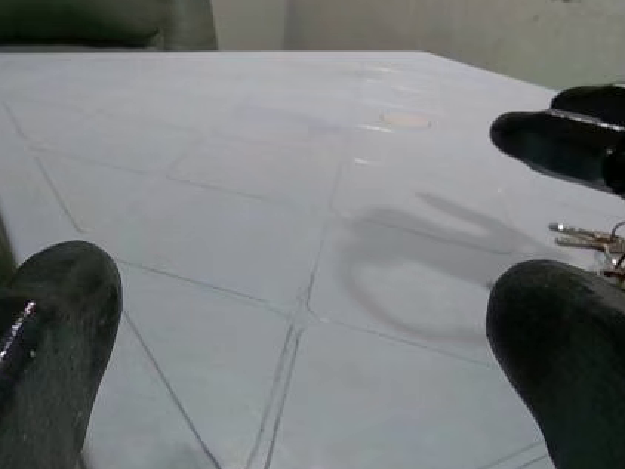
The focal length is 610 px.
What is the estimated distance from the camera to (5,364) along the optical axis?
0.063m

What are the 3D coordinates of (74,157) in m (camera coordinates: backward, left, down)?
(-0.394, 0.159, -0.052)

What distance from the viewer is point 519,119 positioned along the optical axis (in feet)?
0.984

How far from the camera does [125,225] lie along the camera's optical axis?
1.017 ft

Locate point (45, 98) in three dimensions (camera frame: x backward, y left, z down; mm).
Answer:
(-520, 238, -121)

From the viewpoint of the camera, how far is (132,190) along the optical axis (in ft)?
1.165

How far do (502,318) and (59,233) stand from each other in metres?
0.249

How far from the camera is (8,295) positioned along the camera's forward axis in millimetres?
75

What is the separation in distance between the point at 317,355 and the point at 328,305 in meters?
0.037

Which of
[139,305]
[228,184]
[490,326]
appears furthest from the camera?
[228,184]

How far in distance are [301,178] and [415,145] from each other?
0.463 feet

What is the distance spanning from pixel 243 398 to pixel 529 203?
27.4 centimetres

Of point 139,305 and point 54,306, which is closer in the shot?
point 54,306

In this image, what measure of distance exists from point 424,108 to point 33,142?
0.391 metres

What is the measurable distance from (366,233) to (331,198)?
48 mm

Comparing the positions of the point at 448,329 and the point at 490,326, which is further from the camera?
the point at 448,329

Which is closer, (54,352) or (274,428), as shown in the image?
(54,352)

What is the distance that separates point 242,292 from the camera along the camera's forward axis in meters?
0.264

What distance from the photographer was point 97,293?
0.091 meters

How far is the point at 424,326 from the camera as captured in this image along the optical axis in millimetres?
258

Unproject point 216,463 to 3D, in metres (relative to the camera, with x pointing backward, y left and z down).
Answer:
(-0.175, 0.028, 0.067)

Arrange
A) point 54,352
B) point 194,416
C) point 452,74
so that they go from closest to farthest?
point 54,352 < point 194,416 < point 452,74

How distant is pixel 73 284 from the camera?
0.275 ft
